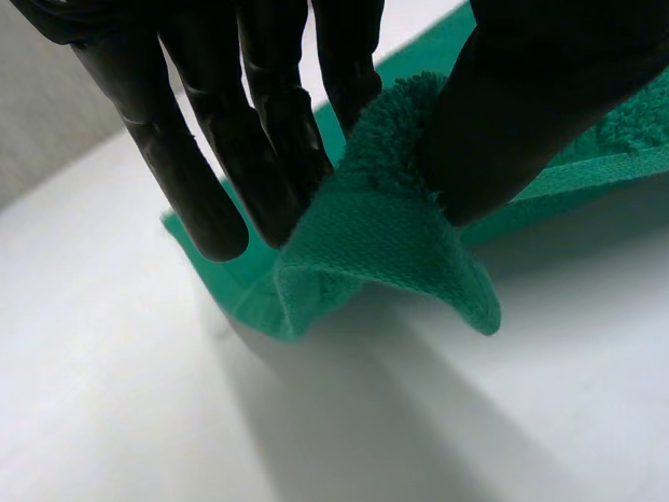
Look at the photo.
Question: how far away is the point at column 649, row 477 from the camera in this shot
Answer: 145 mm

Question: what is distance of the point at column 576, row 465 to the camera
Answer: 154 mm

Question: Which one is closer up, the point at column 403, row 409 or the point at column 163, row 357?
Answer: the point at column 403, row 409

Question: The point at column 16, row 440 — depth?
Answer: 266 mm

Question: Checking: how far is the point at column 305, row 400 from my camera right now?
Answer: 210 mm

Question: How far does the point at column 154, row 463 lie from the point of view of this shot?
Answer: 217 mm

